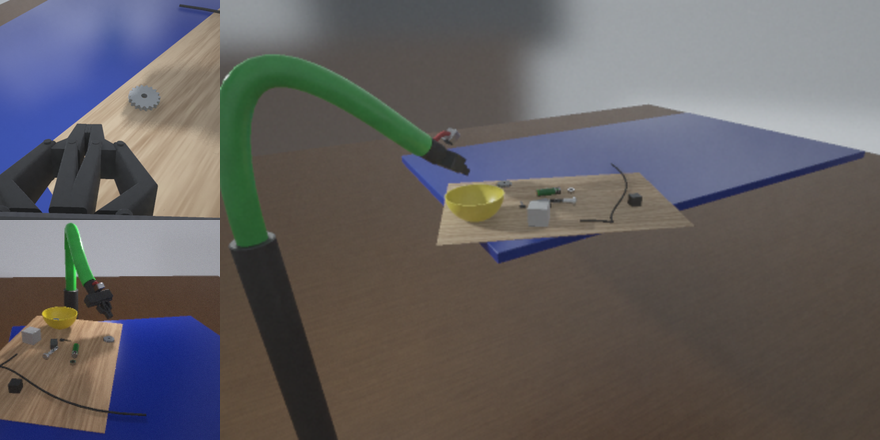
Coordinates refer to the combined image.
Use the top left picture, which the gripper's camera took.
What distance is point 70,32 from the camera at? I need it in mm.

Roughly 359 millimetres from the viewpoint.

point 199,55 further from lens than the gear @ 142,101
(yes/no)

Yes.

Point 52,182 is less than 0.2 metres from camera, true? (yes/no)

Yes.

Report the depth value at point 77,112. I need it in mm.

That's 200 millimetres.

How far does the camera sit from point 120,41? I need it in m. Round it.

It's 0.32 metres away.

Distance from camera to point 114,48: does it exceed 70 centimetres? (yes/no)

No.

